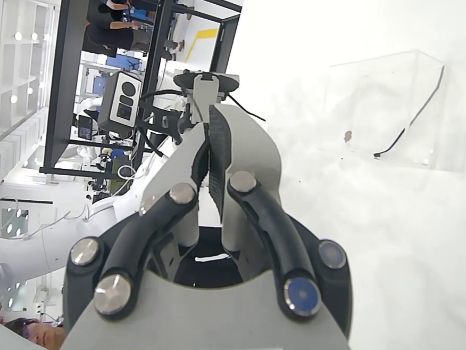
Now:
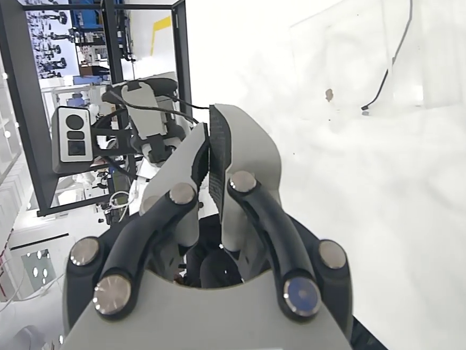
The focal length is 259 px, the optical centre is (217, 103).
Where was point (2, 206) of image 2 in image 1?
[2, 156]
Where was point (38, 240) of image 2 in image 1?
[22, 199]
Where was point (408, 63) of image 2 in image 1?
[427, 126]
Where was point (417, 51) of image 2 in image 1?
[436, 118]
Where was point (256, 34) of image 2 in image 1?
[295, 66]
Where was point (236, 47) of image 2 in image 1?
[273, 71]
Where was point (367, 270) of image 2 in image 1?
hidden
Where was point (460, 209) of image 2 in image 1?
[440, 268]
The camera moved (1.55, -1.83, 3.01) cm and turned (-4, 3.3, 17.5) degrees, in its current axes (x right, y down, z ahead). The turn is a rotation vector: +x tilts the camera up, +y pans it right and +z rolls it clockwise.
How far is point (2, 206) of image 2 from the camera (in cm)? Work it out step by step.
Same point in image 1: (2, 156)
Lens distortion: too large to triangulate
Depth ~ 381.0 cm
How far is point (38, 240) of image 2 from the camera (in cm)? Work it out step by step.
Same point in image 1: (22, 199)
Lens distortion: too large to triangulate
Depth ~ 387.0 cm
